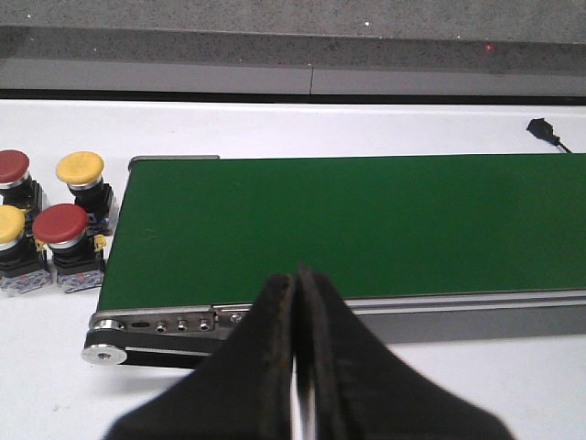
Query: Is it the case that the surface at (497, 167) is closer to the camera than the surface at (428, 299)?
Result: No
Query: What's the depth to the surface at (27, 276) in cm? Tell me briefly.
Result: Around 37.0 cm.
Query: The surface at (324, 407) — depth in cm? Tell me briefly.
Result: Close to 7.1 cm.
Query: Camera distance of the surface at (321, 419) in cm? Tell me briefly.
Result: I'd say 7.2 cm.
